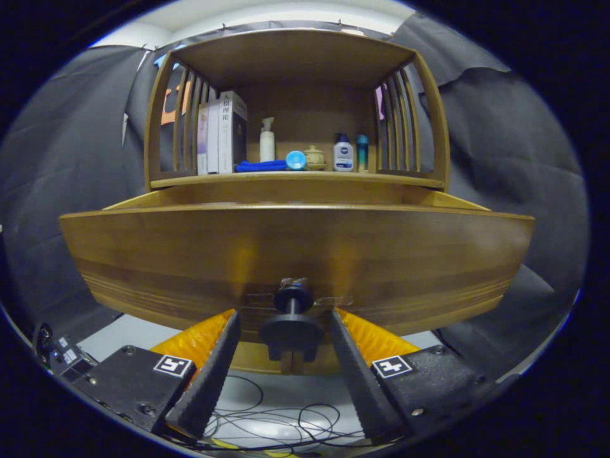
Give me the direct distance from the small lidded pot at (314, 158) to the drawer at (297, 254). I need it in m. Leave out the unit. 0.479
Measure the spot at (245, 133) to the spot at (220, 264), straight line. I need it in m. Leave out the unit. 0.587
The small lidded pot at (314, 158) vs the spot at (417, 146): is the first one farther from the camera? True or false? true
In this picture, how far from the camera is the white pump bottle at (267, 139), in m? Leave out the unit. 0.545
How far is it from the spot at (345, 168) over to the white pump bottle at (267, 139), in m? Leave out the unit. 0.255
Which one is less deep in the scene, the spot at (345, 168) or the drawer at (297, 254)? drawer at (297, 254)
Distance of the folded blue cloth at (260, 166) from the lens, in m? Leave out the unit. 0.482
